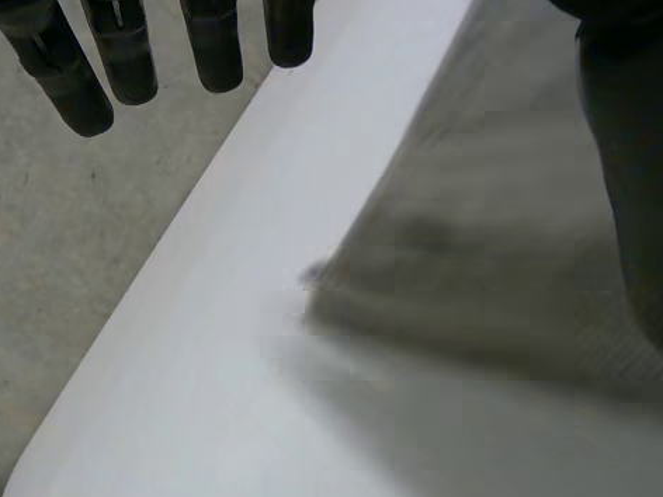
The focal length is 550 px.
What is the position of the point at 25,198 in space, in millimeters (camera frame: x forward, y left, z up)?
(562, 319, 52)

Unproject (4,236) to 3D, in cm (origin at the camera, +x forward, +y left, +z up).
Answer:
(55.6, 34.0, 1.3)

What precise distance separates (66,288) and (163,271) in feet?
0.414

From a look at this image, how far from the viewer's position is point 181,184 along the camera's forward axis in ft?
2.101

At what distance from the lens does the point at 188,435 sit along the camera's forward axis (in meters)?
0.348

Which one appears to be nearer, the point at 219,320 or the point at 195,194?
the point at 219,320

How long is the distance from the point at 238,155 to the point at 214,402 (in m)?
0.310

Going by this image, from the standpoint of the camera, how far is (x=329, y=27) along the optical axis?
0.614 m

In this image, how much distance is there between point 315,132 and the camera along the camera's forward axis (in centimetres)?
48.0

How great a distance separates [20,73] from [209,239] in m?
0.264

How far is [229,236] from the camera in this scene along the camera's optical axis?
0.485 m

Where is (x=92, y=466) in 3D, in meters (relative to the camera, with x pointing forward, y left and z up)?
(0.423, 0.191, -0.175)

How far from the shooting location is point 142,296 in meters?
0.564

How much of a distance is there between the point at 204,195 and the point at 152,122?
0.107 meters

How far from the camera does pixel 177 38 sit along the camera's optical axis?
61.9cm

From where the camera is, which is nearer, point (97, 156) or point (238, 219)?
point (238, 219)

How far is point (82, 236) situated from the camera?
1.948ft

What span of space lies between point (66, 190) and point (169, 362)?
0.873ft

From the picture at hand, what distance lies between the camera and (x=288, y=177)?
0.465 metres

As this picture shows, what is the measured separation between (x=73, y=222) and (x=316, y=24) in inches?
14.03

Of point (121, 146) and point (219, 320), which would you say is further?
point (121, 146)
